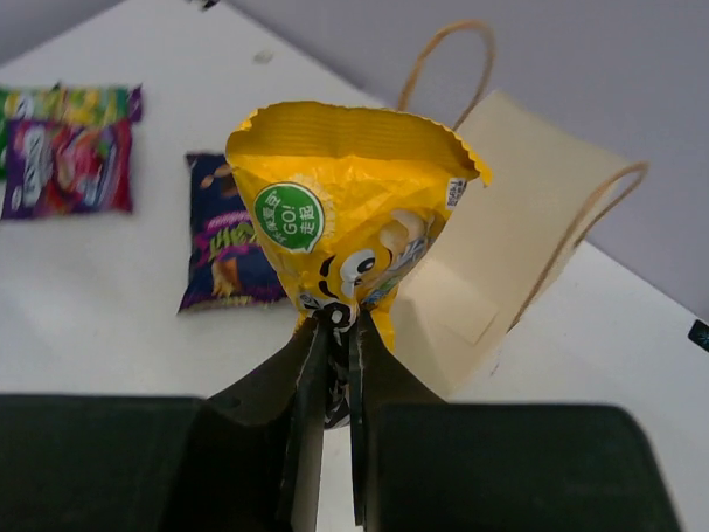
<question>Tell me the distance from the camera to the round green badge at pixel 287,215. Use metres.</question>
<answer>0.107m</answer>
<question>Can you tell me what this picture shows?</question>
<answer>A dark two-fingered gripper is holding a yellow snack packet above a white surface, with other colourful packets and an open paper bag nearby.</answer>
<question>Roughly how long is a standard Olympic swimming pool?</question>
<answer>50 metres</answer>
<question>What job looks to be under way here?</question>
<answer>It looks like snack packets are being picked up, perhaps to go into the paper bag.</answer>
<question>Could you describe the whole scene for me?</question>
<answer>In the middle, a pair of dark gripper fingers pinches a shiny yellow packet with a cartoon face on it. Behind it is a white surface with a dark blue packet and some purple and green packets on the left. A pale paper bag with twisted handles lies open on the right, against a plain greyish background.</answer>
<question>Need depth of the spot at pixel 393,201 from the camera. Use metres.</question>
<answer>0.110m</answer>
